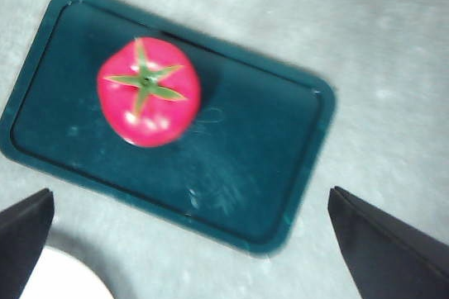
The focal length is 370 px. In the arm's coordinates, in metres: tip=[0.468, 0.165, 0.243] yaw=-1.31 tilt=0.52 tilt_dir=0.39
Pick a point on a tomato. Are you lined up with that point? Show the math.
Tomato: pixel (148, 87)
Spot straight below the gripper: (205, 178)
Offset right in the picture ≈ -0.040 m
Offset up in the picture ≈ 0.064 m
Picture right, in the arm's axes = (cos(yaw), sin(yaw)) = (cos(-1.31), sin(-1.31)) = (0.258, -0.966)
Picture up, in the arm's axes = (-sin(yaw), cos(yaw)) = (0.966, 0.258)
Move = offset right · picture right + offset up · picture up = -0.040 · (0.258, -0.966) + 0.064 · (0.966, 0.258) = (0.052, 0.055) m
New position = tip + move = (0.468, 0.165) + (0.052, 0.055) = (0.520, 0.220) m
Length of the move = √(0.052² + 0.055²) = 0.076 m
Lined up (within 0.02 m)? 0.076 ≥ 0.02, so no
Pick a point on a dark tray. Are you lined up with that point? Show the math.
Dark tray: pixel (229, 182)
Spot straight below the gripper: (205, 178)
Offset right in the picture ≈ 0.020 m
Offset up in the picture ≈ -0.003 m
Picture right, in the arm's axes = (cos(yaw), sin(yaw)) = (cos(-1.31), sin(-1.31)) = (0.258, -0.966)
Picture up, in the arm's axes = (-sin(yaw), cos(yaw)) = (0.966, 0.258)
Move = offset right · picture right + offset up · picture up = 0.020 · (0.258, -0.966) + (-0.003) · (0.966, 0.258) = (0.002, -0.020) m
New position = tip + move = (0.468, 0.165) + (0.002, -0.020) = (0.470, 0.145) m
Length of the move = √(0.002² + (-0.020)²) = 0.02010 m
Lined up (within 0.02 m)? 0.02010 ≥ 0.02, so no
